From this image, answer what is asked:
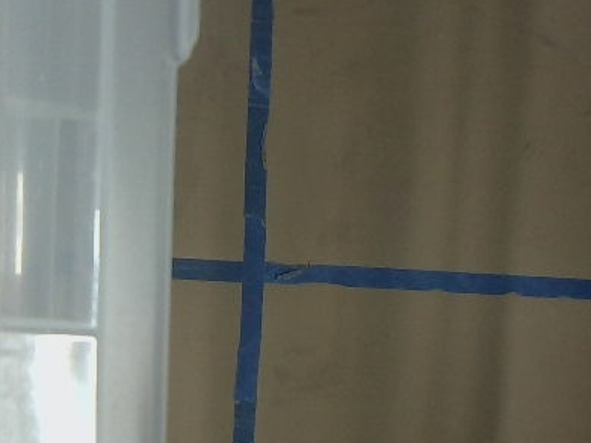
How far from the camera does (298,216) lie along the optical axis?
1.078ft

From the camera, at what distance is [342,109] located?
322 millimetres

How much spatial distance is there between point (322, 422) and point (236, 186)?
0.12 metres

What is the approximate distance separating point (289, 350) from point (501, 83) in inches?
6.27

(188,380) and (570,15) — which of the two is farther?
(188,380)

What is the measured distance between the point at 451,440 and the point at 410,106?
16.2 centimetres

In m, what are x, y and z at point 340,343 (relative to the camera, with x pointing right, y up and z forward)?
(0.022, -0.058, 0.334)

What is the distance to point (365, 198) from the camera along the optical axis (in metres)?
0.33

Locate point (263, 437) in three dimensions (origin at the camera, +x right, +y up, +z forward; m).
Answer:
(-0.015, -0.104, 0.342)

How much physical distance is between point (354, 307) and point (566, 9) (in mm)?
169

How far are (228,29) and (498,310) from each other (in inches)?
7.11

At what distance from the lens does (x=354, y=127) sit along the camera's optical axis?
0.32 meters

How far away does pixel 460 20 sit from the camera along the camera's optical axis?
31.4 centimetres

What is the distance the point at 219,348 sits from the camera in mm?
338

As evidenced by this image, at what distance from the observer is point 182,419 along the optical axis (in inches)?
13.48

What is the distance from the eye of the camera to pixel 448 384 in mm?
334

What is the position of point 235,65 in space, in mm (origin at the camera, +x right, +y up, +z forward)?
(-27, 70, 322)

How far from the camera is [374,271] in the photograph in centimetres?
33.0

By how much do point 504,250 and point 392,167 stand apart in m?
0.07
